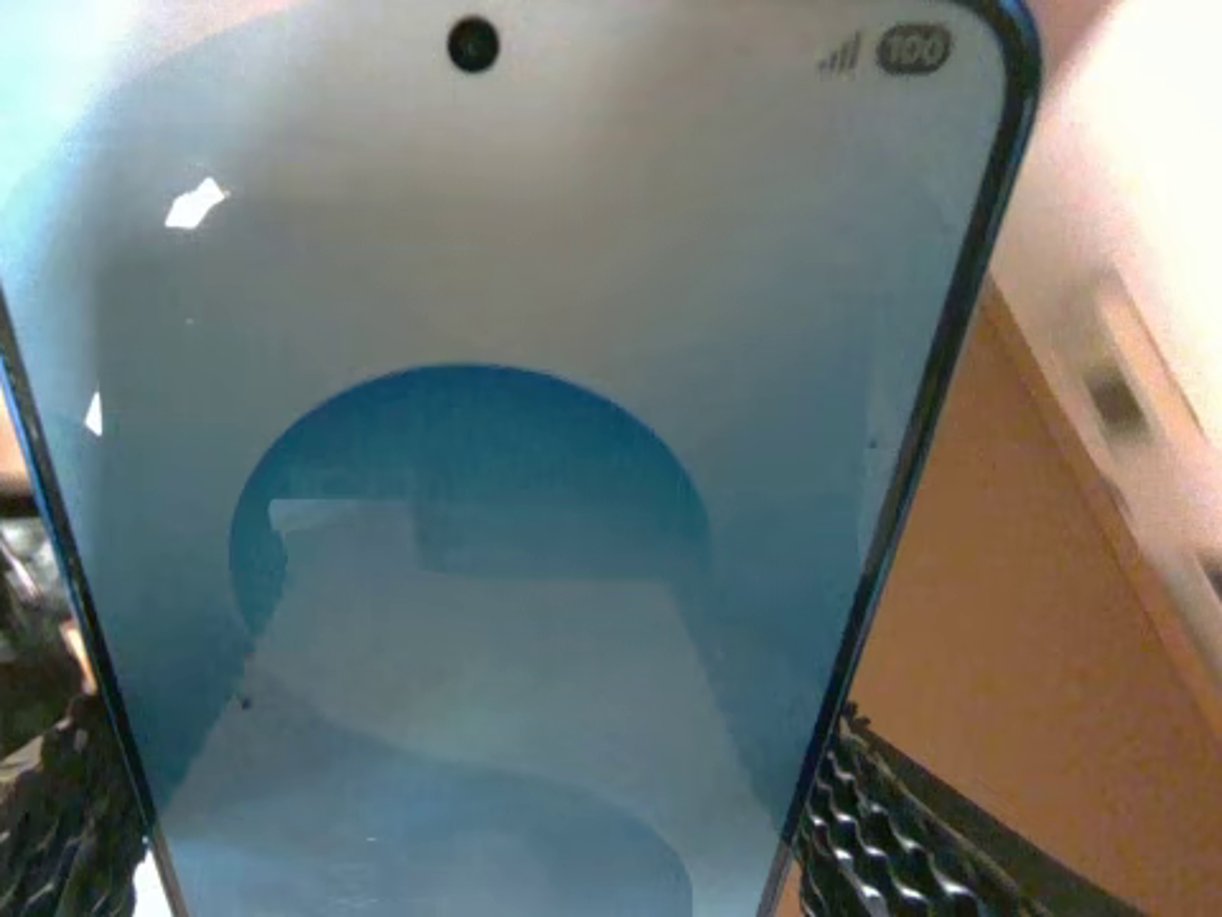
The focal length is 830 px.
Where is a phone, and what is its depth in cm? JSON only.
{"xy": [479, 284], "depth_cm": 6.2}
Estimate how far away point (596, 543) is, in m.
0.07
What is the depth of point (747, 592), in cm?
7.5
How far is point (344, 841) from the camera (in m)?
0.09
